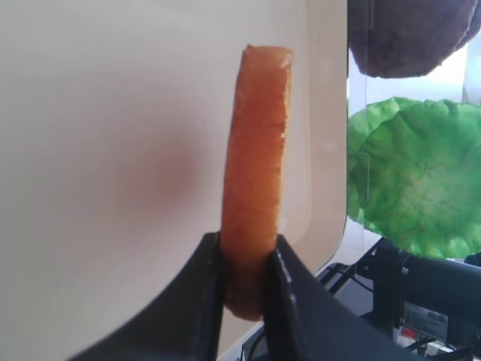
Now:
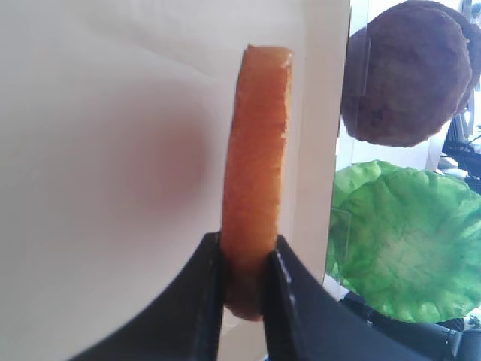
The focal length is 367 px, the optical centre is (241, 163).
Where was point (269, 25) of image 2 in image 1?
out of view
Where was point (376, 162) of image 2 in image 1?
[393, 99]
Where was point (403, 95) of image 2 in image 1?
[412, 20]
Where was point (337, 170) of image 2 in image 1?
[352, 114]
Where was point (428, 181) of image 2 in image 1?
[448, 111]
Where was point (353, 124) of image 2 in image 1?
[364, 61]
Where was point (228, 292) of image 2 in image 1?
on the gripper
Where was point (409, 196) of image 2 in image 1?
[430, 130]
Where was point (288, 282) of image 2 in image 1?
on the gripper
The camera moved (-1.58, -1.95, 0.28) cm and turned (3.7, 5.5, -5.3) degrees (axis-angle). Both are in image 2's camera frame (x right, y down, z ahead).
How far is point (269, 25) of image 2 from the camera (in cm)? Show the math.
Match in image 1: out of view, so can't triangulate
Depth ~ 20.5 cm
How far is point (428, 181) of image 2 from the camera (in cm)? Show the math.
Match in image 1: (448, 111)
Lens distortion: small
With the camera's turn undone = (448, 111) rotated by (-3.7, -5.5, 5.3) degrees = (405, 154)
Shift in y = 154 - 181 = -27 px
Pixels from centre = 154 - 163 = -9 px
Depth = (focal length * move down - pixels from centre * move ahead) / shift = (367 * (-1.95) - (-9) * 0.28) / (-27) = (-715.65 - (-2.52)) / (-27) = -713.13 / (-27) = 26.4 cm
